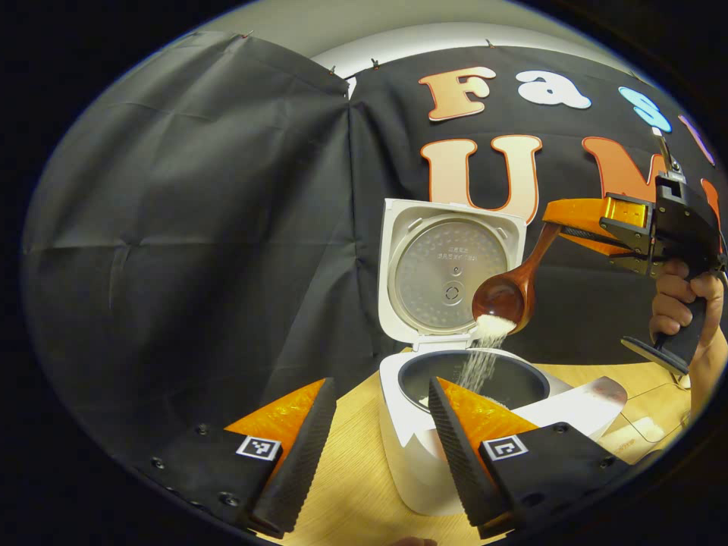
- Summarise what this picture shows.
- A hand-held gripper is tipping white grains from a brown spoon into an open white rice cooker on a wooden table, with black cloth and colourful letters behind it and another gripper's jaws in the foreground.
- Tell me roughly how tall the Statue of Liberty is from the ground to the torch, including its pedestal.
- It is about 93 metres tall, including its pedestal.
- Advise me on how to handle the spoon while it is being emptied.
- Keep a firm grip on its handle and tilt it slowly over the opening so the grains don't spill outside.
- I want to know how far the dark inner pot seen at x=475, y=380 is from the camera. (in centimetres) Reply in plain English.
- Measured from the camera, the dark inner pot seen at x=475, y=380 is 34.7 cm away.
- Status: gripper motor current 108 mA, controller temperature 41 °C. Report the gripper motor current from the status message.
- The gripper motor current is 108 mA.
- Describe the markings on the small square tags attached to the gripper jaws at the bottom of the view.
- They are black-and-white blocky patterns that look like fiducial markers.
